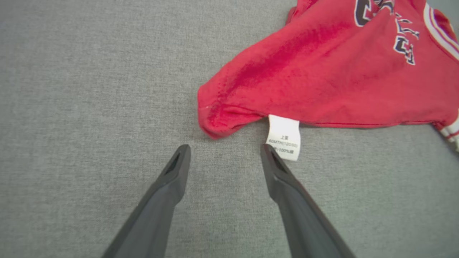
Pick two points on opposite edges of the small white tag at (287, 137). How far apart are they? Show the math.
Real size ≈ 2.4 cm
Edges: (268, 136), (300, 139)
Size in the image = √((300 - 268)² + (139 - 136)²) = 32 px
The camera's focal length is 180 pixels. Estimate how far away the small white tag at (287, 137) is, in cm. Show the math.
Depth = focal length · real size / size in the image = 180 · 2.4 / 32 = 13.5 cm
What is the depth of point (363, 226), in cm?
13.4
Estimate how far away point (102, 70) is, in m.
0.127
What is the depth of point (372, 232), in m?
0.134
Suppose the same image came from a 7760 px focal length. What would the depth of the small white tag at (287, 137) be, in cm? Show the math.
Depth = focal length · real size / size in the image = 7760 · 2.4 / 32 = 582.0 cm
